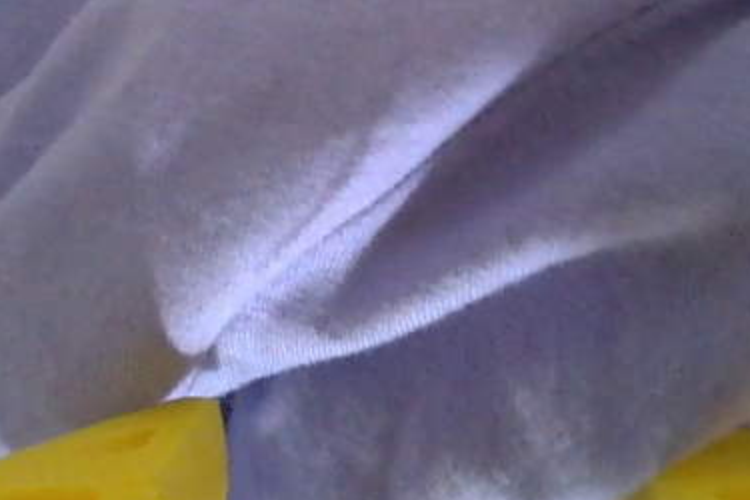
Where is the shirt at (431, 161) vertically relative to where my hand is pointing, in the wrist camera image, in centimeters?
Moving 3.6 cm up aligns it.
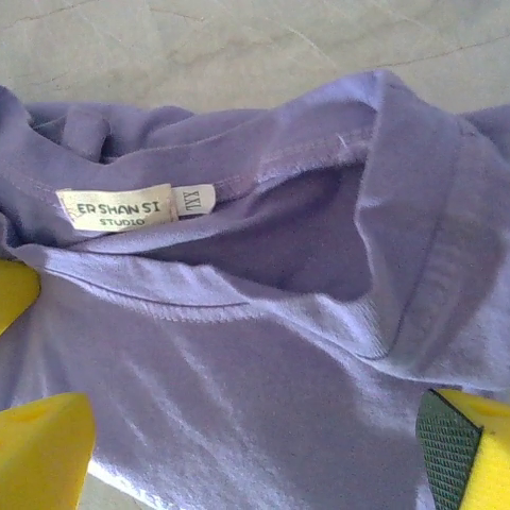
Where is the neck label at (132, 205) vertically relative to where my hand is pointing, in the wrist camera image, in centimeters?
Moving 2.7 cm up aligns it.
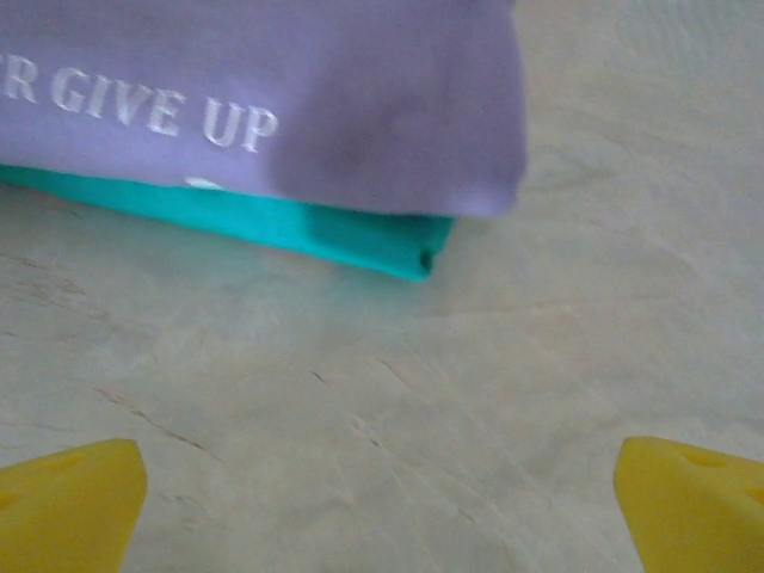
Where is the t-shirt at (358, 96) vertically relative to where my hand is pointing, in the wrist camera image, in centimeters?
Moving 6.3 cm up aligns it.
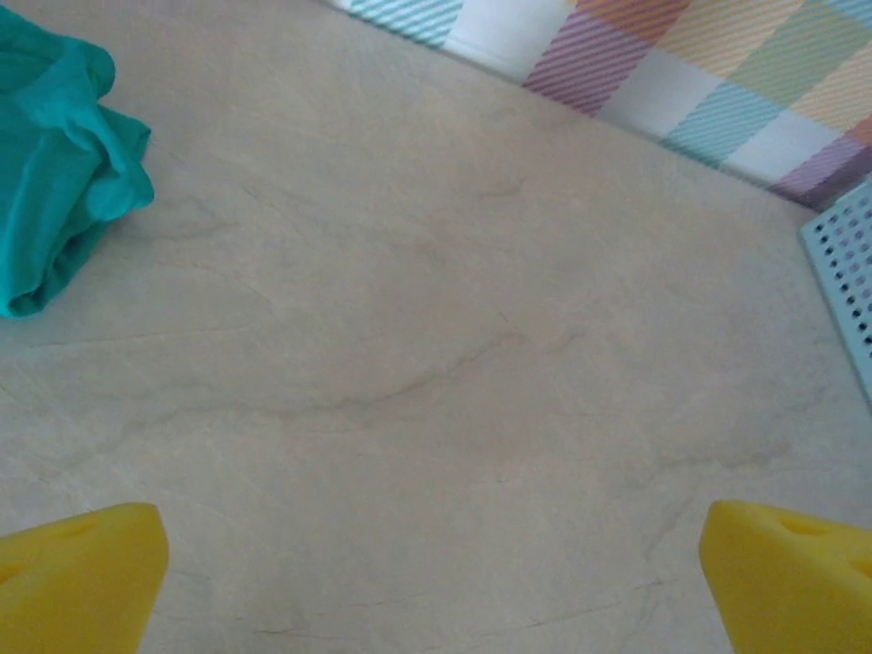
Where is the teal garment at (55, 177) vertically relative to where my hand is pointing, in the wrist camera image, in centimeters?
Moving 2.8 cm up aligns it.
